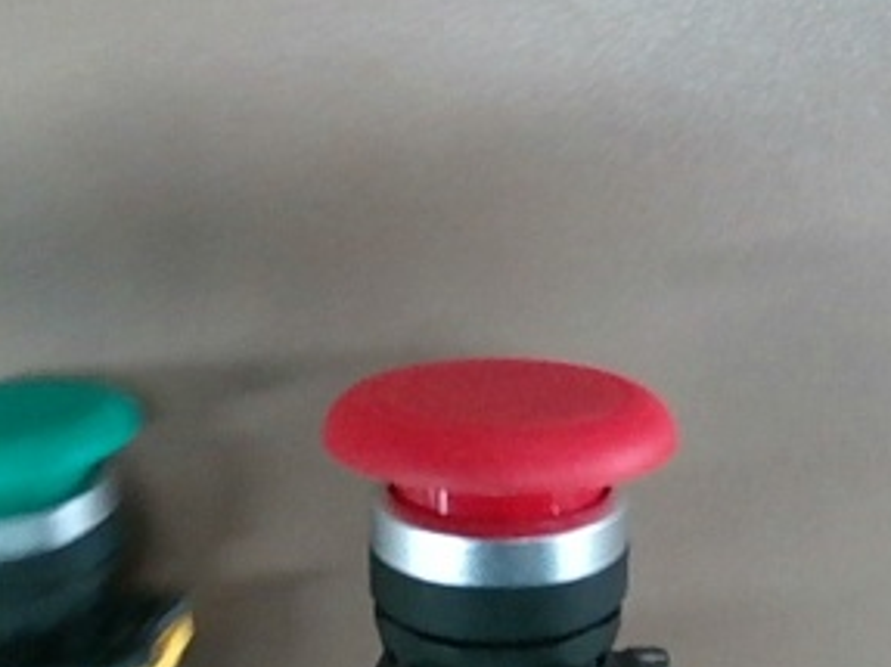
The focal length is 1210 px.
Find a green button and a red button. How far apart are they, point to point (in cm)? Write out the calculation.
Green button: pixel (13, 448), depth: about 17.7 cm
Red button: pixel (501, 448), depth: about 12.9 cm
Difference in the image plane: about 7.5 cm
Depth difference = 17.7 - 12.9 = 4.8 cm
Distance = sqrt(difference in the image plane^2 + depth difference^2) = sqrt(7.5^2 + 4.8^2) = 8.9 cm
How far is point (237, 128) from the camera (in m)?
0.19
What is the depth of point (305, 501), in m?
0.21
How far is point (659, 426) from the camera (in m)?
0.14
